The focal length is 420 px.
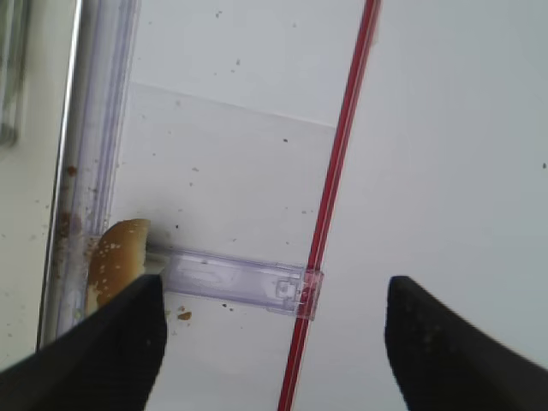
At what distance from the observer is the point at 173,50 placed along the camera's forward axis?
29.2 centimetres

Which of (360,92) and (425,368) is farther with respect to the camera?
(360,92)

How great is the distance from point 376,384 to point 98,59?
1.060 feet

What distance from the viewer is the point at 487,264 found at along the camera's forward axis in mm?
326

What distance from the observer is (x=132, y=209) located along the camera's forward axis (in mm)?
309

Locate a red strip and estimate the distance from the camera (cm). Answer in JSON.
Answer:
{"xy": [325, 212], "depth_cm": 31.4}

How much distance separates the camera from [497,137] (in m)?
0.311

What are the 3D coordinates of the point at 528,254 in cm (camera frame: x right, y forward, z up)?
(19.5, 32.6, -4.8)

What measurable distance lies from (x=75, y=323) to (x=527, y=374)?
32.4 centimetres

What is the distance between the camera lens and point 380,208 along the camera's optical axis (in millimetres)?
316

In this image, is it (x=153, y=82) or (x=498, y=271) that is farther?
(x=498, y=271)

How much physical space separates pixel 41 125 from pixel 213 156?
12.0 centimetres

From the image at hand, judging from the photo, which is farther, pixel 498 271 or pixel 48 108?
pixel 498 271

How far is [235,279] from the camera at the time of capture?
32.0cm

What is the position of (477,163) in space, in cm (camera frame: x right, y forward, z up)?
(15.0, 31.3, 2.1)

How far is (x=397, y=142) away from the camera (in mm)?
308

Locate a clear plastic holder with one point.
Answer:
[235, 281]

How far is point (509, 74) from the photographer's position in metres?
0.304

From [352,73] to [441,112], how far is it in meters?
0.072
